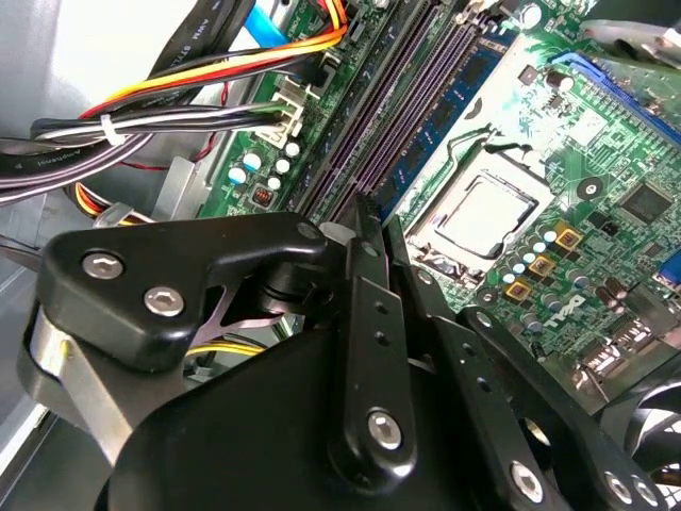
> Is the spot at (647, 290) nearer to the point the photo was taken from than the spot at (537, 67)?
no
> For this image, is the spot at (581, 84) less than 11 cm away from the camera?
no
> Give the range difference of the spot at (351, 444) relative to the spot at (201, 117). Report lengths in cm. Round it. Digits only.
-7
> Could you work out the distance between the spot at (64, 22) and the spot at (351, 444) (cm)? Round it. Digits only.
21
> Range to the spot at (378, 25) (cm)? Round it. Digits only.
16
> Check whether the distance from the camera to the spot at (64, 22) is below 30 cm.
yes
